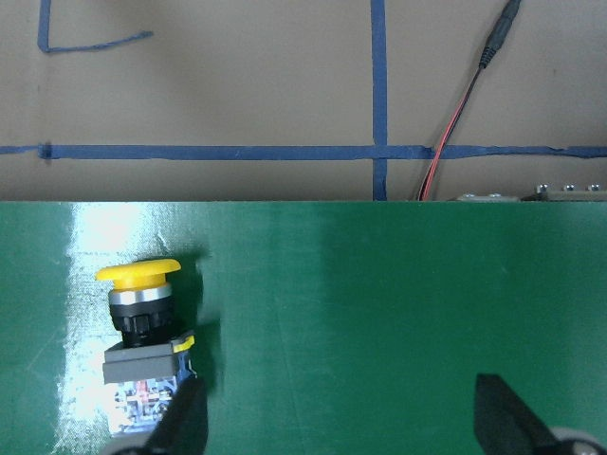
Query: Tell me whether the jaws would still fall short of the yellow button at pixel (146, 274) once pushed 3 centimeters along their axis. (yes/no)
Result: Yes
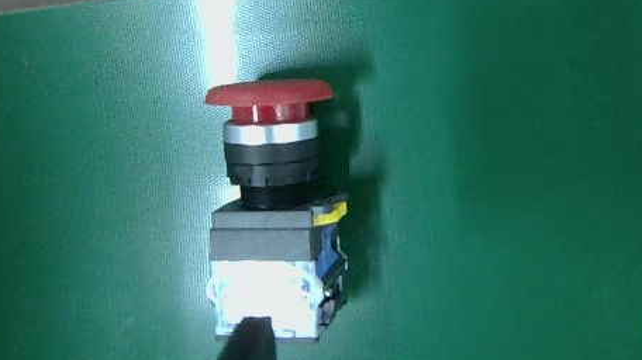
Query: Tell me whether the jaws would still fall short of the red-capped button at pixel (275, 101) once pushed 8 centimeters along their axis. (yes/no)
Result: No
